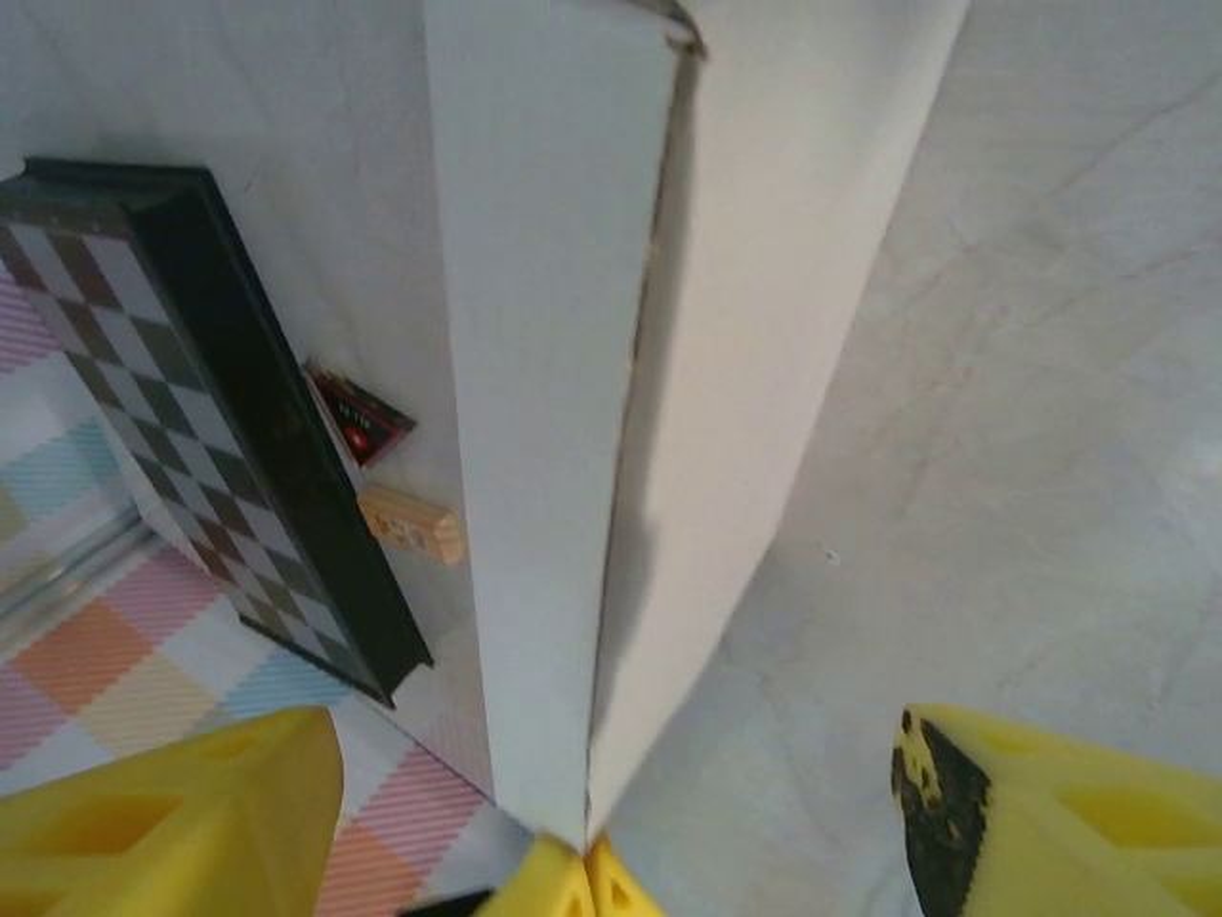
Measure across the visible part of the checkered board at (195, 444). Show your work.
True span ≈ 33.5 cm
Opposite edges: (48, 220), (352, 681)
Apparent span = √((352 − 48)² + (681 − 220)²) = 552 px
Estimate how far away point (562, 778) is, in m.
0.16
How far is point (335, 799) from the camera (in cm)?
9.1
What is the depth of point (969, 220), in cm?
17.3
